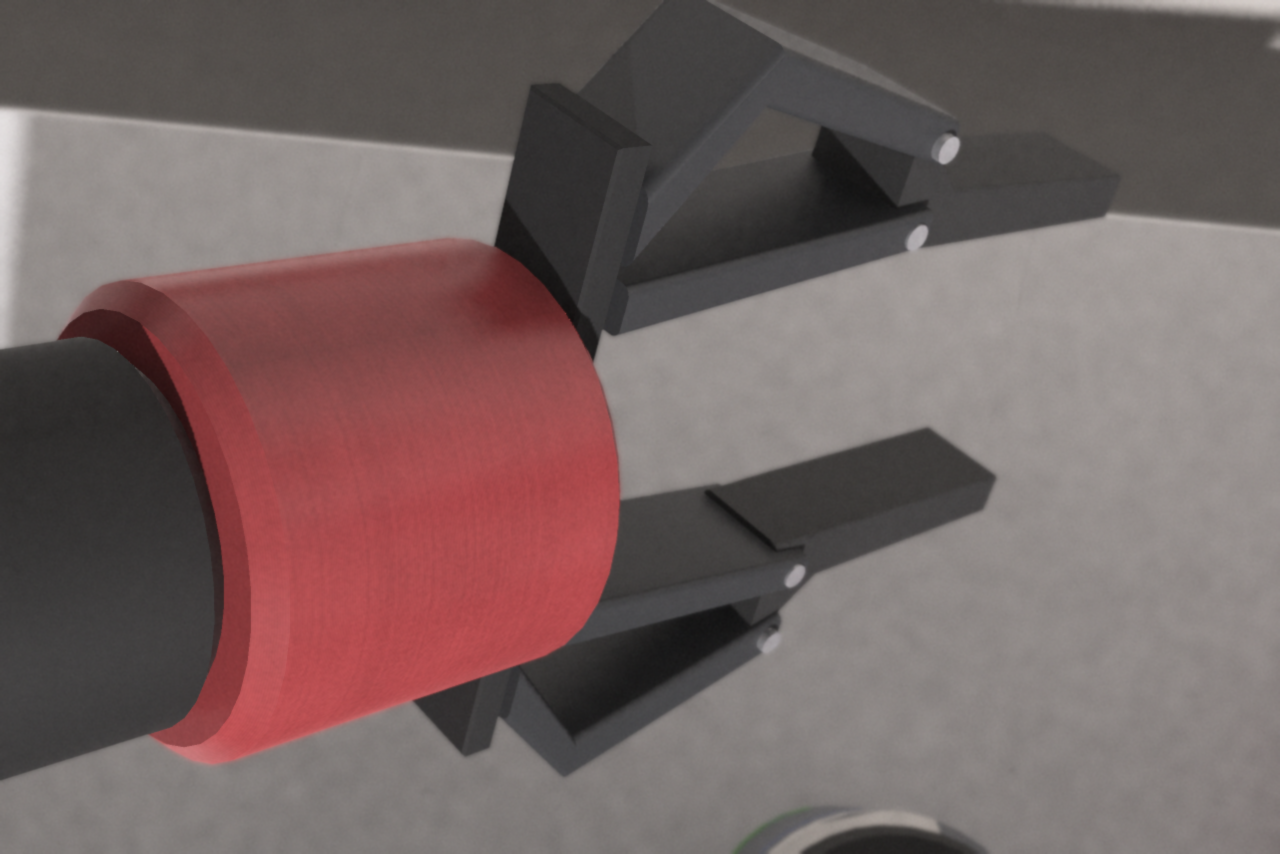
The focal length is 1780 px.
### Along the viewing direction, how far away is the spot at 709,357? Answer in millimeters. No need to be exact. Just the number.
594

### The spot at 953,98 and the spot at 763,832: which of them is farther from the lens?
spot at 953,98

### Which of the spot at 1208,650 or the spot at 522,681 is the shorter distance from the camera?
spot at 522,681

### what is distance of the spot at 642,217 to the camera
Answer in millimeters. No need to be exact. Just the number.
236

